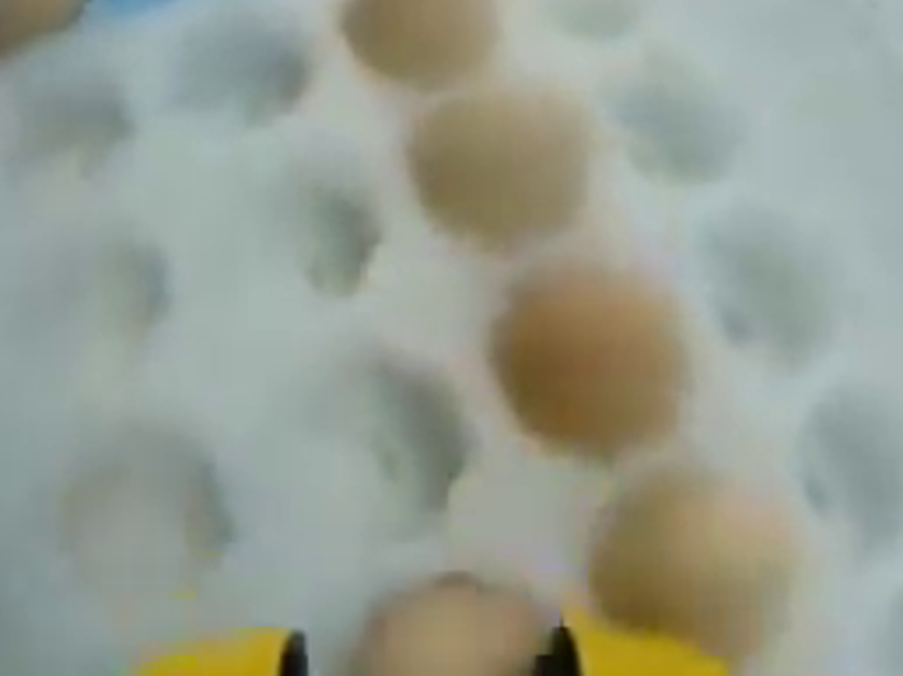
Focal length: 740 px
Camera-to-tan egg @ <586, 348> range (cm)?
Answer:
14.6 centimeters
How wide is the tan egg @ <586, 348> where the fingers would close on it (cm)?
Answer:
3.9 centimeters
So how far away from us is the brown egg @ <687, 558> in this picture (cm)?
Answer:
12.9 centimeters
